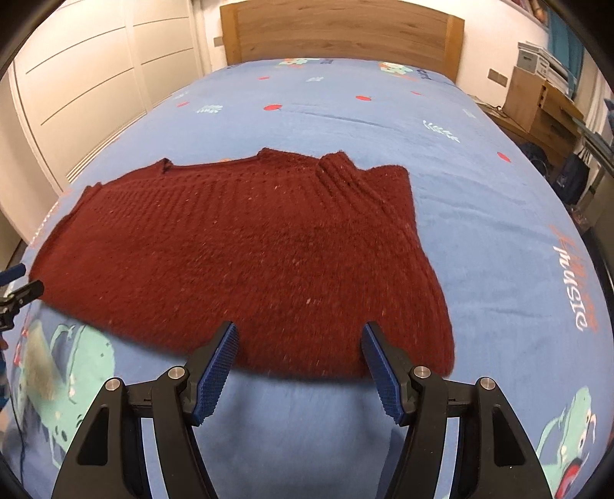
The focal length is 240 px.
### What's the camera's distance to the sleeve near 345,180? (Unit: millimeters)
The sleeve near 345,180 sits about 216 millimeters away.

### Need depth of the point at 327,106 from the camera. (Unit: millimeters)
Looks like 453 millimeters.

### The point at 276,63 and the point at 258,408: which is further from the camera?
It's the point at 276,63.

### Could you work out the distance between the point at 276,63 and the sleeve near 345,180? (Unit: millimeters)
Approximately 1201 millimeters.

### How much distance separates the camera from the point at 296,408? (Unit: millimeters)
Approximately 137 millimeters.

